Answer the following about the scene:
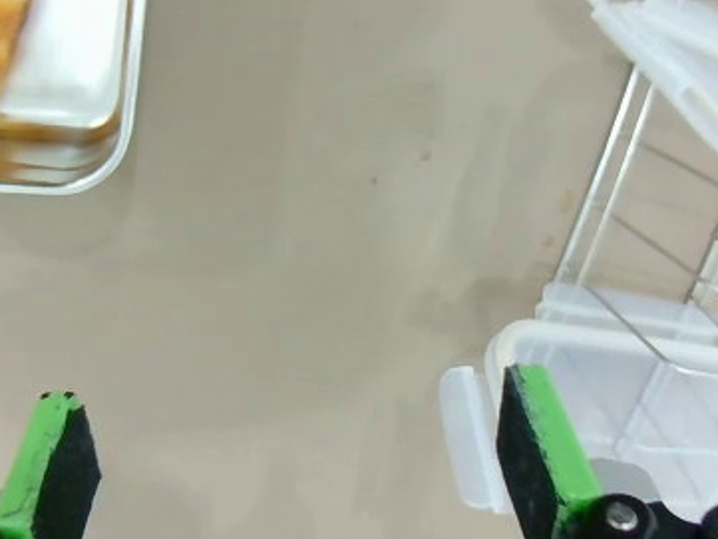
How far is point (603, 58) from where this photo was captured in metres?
0.315

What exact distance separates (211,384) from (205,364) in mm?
12

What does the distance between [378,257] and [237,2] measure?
13.2 centimetres

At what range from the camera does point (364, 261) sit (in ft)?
1.105

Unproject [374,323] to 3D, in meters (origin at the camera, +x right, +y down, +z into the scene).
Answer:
(0.008, 0.026, 0.351)

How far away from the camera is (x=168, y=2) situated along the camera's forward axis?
27.5 cm

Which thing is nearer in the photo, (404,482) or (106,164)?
(106,164)

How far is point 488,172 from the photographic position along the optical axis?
0.329 m

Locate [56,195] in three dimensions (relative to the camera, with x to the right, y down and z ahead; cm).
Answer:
(-13.4, -3.2, 30.0)

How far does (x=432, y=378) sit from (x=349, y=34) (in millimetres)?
178

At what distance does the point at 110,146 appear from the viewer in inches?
11.41

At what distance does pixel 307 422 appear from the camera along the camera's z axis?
367 millimetres

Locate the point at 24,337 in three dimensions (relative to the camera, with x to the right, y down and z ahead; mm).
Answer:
(-161, 34, 324)

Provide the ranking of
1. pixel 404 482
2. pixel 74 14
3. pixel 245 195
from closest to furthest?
pixel 74 14, pixel 245 195, pixel 404 482

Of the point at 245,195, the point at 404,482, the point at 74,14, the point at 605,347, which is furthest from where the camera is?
the point at 404,482

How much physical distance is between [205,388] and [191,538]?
104 mm

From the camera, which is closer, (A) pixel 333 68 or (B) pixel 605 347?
(A) pixel 333 68

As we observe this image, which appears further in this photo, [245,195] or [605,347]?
[605,347]

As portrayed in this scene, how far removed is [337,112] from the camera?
30.6cm

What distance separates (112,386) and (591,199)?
0.254 meters

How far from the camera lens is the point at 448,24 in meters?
0.298

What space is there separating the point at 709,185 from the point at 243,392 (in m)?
0.266

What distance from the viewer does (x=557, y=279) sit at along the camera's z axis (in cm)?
36.0
